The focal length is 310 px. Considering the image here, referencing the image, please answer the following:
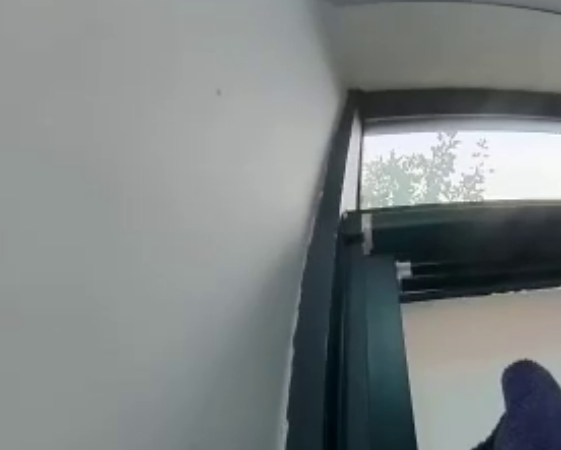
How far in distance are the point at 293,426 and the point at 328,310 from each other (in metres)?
0.112

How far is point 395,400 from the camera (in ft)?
0.628

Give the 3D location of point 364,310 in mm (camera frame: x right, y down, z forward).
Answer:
(75, 77, 272)

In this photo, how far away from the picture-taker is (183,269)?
0.168 meters

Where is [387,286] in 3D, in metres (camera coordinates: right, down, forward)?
(0.102, 0.058, 0.288)

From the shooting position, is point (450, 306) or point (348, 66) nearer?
point (450, 306)

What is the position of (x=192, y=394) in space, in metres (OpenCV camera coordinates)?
(-0.048, 0.077, 0.143)

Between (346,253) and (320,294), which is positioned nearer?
(320,294)

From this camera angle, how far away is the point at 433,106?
0.976 meters

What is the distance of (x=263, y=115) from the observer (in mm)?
320

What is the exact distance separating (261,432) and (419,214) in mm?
272

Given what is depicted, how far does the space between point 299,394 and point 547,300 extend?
33.7 cm

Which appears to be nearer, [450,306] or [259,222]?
[259,222]

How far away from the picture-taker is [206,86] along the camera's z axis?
22.0cm

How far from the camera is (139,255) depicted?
141mm

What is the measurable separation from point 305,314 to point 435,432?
17.3cm

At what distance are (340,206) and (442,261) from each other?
0.569ft

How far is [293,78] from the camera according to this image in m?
0.444

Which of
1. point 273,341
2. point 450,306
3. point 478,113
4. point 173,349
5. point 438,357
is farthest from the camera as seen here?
point 478,113

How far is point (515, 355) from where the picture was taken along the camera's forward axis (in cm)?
24.6

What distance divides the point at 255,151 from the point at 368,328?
184 millimetres

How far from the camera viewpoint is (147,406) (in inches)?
4.61

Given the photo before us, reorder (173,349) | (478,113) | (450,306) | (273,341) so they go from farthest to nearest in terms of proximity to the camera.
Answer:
(478,113) → (450,306) → (273,341) → (173,349)
